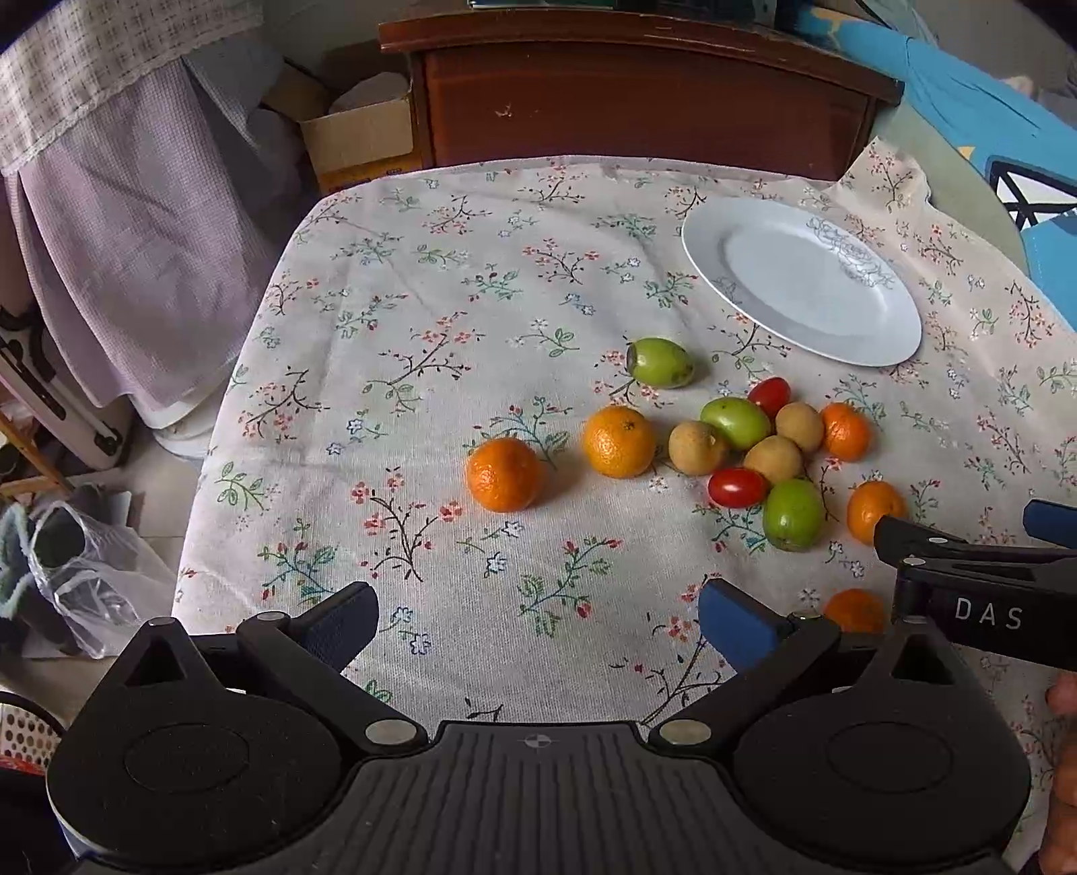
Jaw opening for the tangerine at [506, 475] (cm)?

3.3 centimetres

